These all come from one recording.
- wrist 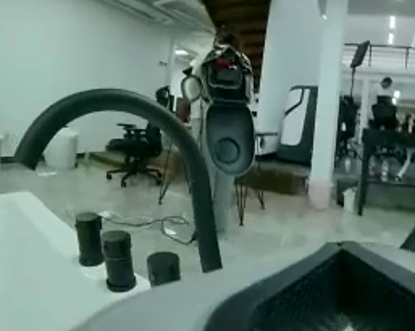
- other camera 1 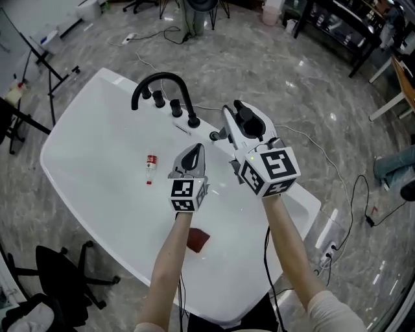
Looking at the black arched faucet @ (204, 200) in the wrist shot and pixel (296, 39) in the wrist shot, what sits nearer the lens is the black arched faucet @ (204, 200) in the wrist shot.
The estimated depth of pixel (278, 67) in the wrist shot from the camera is 10 ft.
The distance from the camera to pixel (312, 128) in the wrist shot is 9 ft.
